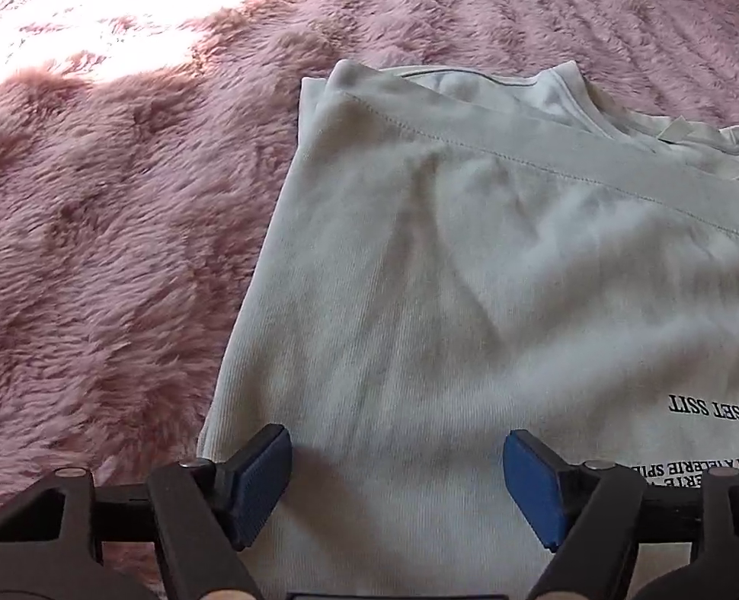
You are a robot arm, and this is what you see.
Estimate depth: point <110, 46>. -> 319 mm
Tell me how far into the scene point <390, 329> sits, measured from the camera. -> 189 mm
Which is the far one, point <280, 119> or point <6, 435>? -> Point <280, 119>
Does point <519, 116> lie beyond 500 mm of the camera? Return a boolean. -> False
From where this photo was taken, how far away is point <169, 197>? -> 232 mm
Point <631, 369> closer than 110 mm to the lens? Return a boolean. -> False
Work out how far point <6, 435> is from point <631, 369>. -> 226 mm
